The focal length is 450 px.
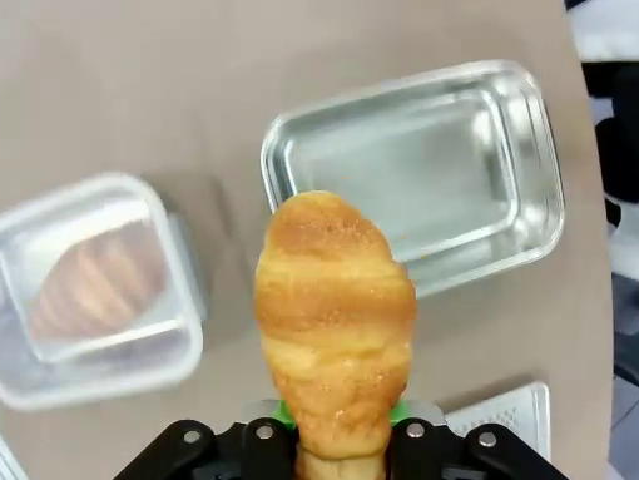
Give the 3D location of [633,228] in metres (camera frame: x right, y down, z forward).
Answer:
(0.353, -0.014, 0.426)

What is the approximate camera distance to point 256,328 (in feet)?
1.101

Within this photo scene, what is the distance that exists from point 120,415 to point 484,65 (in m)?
0.385

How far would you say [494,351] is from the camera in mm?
350

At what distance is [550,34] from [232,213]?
284 mm

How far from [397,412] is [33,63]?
0.356 metres

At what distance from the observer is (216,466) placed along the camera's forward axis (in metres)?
0.094

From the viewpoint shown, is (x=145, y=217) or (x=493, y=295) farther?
(x=493, y=295)

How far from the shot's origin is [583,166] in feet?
1.061

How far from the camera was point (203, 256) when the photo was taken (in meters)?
0.324

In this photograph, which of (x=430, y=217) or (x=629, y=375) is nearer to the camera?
(x=430, y=217)

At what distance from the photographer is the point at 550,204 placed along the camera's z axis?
0.281 metres

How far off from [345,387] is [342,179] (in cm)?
23.1

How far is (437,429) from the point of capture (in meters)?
0.101

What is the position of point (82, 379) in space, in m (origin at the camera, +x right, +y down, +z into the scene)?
(-0.171, 0.098, 0.284)

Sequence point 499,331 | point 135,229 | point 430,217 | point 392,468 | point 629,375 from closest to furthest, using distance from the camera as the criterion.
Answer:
1. point 392,468
2. point 135,229
3. point 430,217
4. point 499,331
5. point 629,375

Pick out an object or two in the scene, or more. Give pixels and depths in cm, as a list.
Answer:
- croissant (335,316): 10.1 cm

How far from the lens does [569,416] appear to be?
1.211 ft
